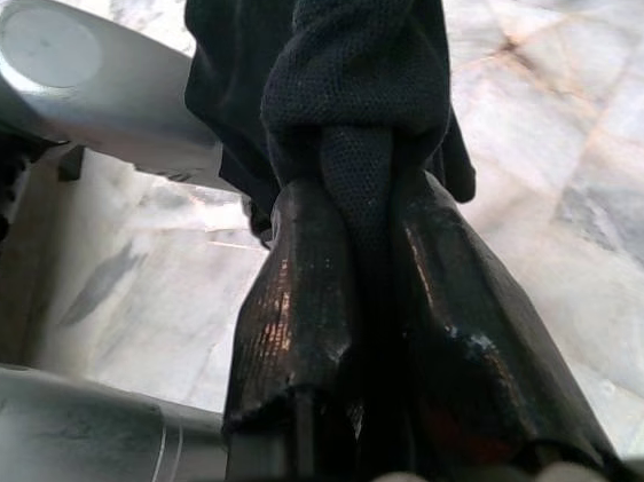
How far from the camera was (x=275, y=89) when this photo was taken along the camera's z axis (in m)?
0.079

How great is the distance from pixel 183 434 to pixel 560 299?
0.687 m

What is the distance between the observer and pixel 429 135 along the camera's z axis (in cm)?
8.3

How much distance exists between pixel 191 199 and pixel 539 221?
712mm

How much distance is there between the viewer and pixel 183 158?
0.315 metres

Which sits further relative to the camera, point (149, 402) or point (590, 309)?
point (590, 309)

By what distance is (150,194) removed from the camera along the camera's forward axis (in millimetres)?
1066

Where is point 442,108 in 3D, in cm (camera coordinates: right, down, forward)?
(2.2, -2.4, 8.2)

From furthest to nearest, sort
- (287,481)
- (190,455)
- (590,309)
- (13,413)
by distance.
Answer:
(590,309) > (190,455) > (13,413) > (287,481)

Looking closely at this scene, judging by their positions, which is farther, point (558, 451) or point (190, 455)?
point (190, 455)

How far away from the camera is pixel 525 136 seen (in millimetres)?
878

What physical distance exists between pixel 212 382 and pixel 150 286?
0.254 meters

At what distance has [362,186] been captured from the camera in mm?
75

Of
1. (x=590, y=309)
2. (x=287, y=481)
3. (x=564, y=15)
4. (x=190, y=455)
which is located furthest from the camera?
(x=564, y=15)

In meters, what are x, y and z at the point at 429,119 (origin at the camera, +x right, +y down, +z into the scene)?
(0.019, -0.021, 0.080)

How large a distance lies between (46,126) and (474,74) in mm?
875

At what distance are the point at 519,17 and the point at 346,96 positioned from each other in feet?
3.530

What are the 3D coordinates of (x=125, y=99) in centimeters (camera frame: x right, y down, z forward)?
(-11.8, -8.5, 27.1)

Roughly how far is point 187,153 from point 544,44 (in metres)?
0.892

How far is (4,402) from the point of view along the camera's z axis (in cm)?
22.3

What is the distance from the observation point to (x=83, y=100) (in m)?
0.260

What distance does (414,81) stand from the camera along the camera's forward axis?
3.09 inches

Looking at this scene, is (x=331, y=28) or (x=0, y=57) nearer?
(x=331, y=28)
